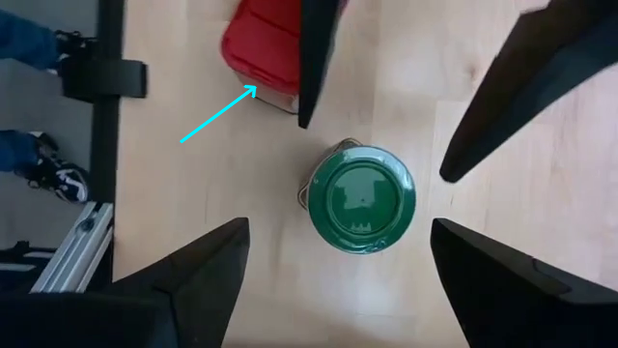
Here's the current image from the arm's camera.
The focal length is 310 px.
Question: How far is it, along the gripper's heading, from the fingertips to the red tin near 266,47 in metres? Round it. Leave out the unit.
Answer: 0.06

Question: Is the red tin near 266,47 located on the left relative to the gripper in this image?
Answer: Yes.

